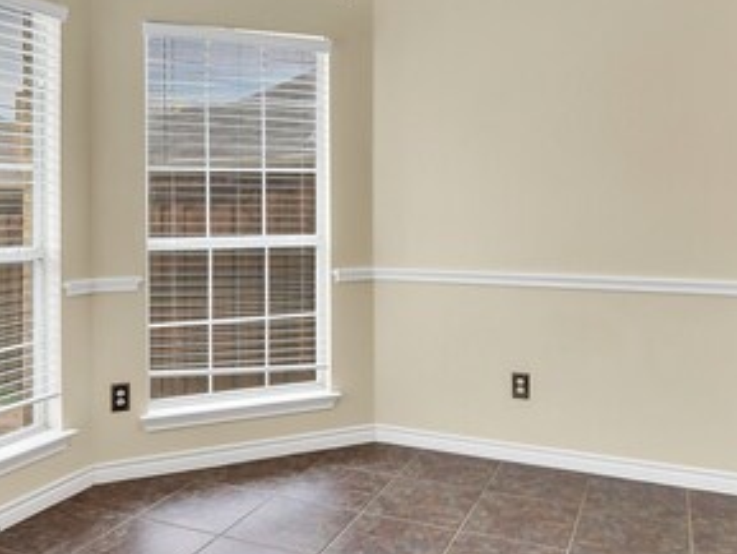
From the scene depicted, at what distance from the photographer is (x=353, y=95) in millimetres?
3662

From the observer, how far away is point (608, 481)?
342 centimetres

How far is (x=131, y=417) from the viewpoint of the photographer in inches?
135

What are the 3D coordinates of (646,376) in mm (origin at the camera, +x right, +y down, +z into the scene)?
(1250, 434, 3365)

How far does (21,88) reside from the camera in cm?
287

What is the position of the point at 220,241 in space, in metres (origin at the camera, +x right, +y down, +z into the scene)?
(-0.71, -0.18, 3.51)

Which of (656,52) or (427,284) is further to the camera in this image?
(427,284)

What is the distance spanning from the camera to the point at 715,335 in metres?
3.24

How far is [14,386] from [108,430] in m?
0.52

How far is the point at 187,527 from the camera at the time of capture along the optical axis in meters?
2.94

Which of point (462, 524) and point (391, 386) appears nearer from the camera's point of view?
point (462, 524)

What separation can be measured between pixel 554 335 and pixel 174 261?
1.83 m

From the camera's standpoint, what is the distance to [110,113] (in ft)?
10.5

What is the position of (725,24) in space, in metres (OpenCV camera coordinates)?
(1.52, -1.08, 3.05)

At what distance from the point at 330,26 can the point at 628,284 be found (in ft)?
6.21

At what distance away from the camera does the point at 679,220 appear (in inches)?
127

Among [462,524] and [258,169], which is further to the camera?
[258,169]

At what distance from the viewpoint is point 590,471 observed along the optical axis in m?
3.50

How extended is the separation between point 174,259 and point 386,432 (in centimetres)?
141

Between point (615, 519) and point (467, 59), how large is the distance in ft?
7.01

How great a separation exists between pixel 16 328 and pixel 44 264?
0.29 meters
